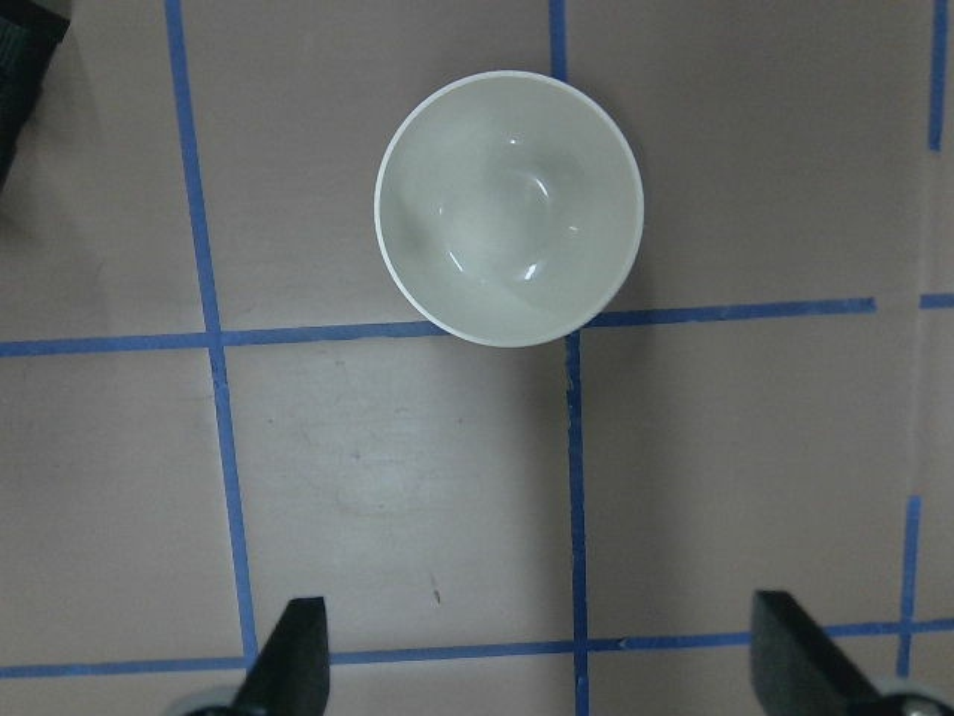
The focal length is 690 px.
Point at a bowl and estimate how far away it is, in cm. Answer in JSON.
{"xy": [509, 193], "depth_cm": 45.6}
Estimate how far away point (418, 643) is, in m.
0.51
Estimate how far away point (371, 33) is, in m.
0.43
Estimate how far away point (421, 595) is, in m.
0.50
